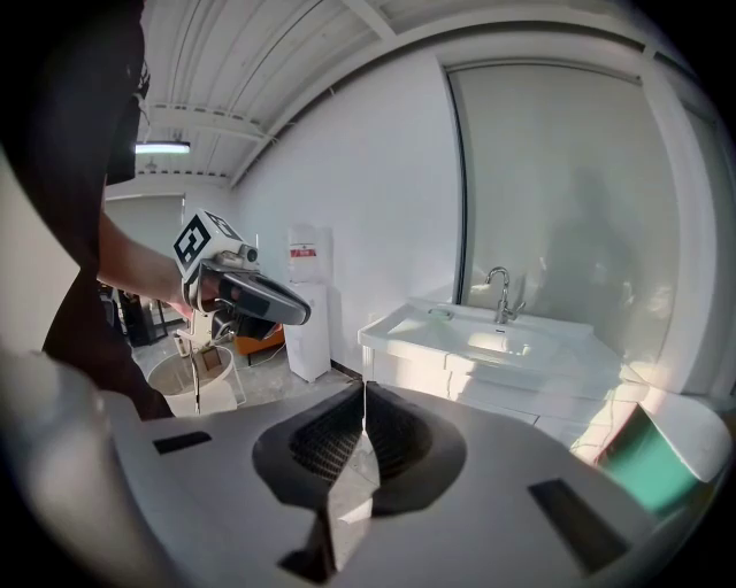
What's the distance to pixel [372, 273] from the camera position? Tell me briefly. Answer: Looking through the camera, pixel [372, 273] is about 1124 millimetres away.
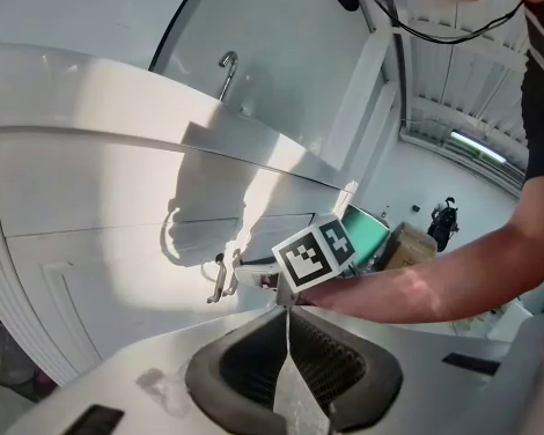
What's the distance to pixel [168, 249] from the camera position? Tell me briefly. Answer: Looking through the camera, pixel [168, 249] is about 210 millimetres away.
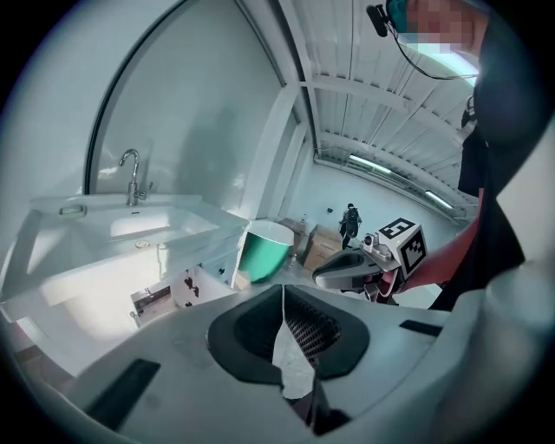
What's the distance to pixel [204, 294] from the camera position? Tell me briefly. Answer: Looking through the camera, pixel [204, 294] is about 477 millimetres away.
